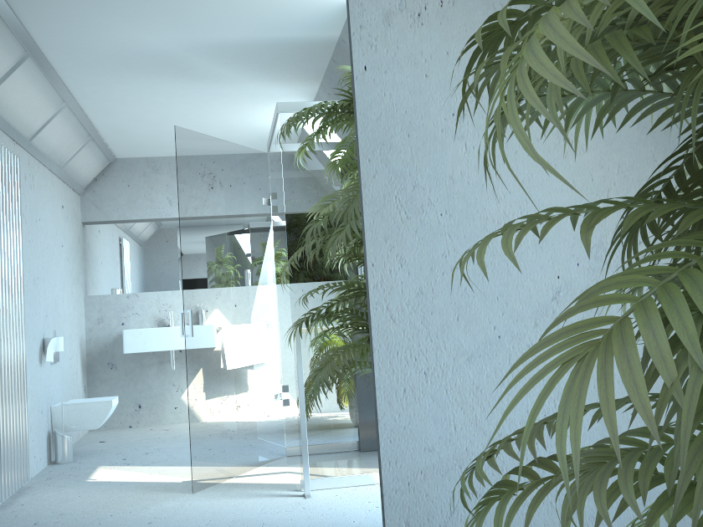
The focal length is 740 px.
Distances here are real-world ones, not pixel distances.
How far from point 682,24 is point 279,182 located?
114 cm

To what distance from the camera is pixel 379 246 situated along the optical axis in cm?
181

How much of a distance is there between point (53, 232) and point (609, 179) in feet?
4.53

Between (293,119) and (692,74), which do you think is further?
(293,119)

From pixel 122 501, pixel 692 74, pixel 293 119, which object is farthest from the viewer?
pixel 293 119

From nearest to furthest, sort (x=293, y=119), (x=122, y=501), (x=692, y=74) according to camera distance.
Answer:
1. (x=692, y=74)
2. (x=122, y=501)
3. (x=293, y=119)

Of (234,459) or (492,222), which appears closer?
(234,459)

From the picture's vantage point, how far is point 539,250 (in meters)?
1.88

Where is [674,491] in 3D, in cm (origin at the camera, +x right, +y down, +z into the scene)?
(35, 25, 83)

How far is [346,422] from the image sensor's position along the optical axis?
178 cm

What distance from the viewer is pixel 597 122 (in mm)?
1062

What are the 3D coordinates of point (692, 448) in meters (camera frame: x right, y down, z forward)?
(0.25, 0.14, 0.57)

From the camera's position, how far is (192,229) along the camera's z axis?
1756 mm

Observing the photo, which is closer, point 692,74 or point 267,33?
point 692,74

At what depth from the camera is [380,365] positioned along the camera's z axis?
179 centimetres

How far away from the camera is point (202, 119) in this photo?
70.1 inches

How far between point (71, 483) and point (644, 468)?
1359 mm

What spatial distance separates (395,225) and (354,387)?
406mm

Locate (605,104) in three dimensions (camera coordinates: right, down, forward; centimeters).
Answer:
(35, -22, 104)

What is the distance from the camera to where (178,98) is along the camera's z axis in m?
1.77

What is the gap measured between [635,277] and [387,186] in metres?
1.20

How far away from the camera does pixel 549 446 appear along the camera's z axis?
1847mm

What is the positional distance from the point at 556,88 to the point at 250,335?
1.18 meters
